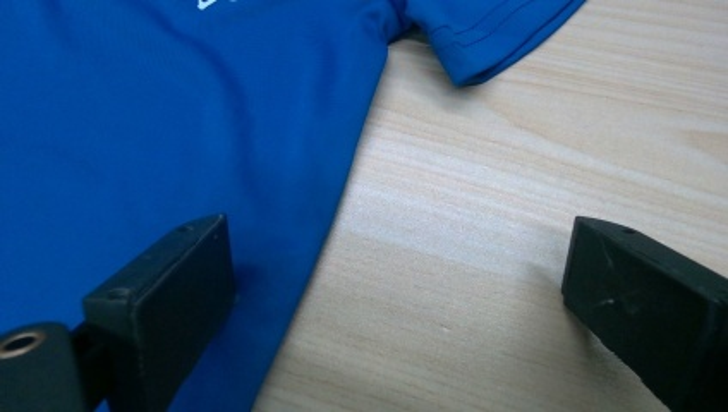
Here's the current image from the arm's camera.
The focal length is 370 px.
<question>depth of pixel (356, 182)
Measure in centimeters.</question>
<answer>roughly 11.5 centimeters</answer>
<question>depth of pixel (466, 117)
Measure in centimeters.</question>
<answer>roughly 12.7 centimeters</answer>
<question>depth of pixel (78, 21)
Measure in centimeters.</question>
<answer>roughly 15.3 centimeters</answer>
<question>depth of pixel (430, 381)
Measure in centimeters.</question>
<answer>roughly 8.9 centimeters</answer>
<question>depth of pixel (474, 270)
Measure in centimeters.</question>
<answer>roughly 10.2 centimeters</answer>
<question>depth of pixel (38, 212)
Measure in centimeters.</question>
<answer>roughly 11.2 centimeters</answer>
